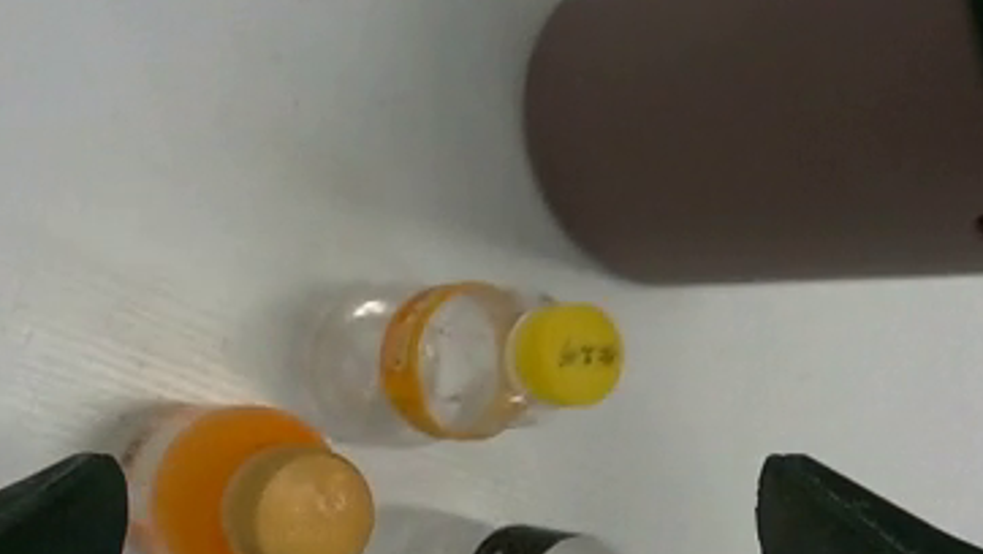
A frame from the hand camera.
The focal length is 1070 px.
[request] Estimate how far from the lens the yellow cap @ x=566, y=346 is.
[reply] 0.319m
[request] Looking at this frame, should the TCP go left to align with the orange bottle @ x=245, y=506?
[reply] yep
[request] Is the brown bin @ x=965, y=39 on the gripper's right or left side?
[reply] right
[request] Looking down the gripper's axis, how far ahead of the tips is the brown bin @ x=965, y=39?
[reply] 0.167m
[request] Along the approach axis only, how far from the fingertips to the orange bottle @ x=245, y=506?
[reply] 0.073m
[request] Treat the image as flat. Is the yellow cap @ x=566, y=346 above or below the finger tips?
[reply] above
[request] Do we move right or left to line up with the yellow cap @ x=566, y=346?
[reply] right
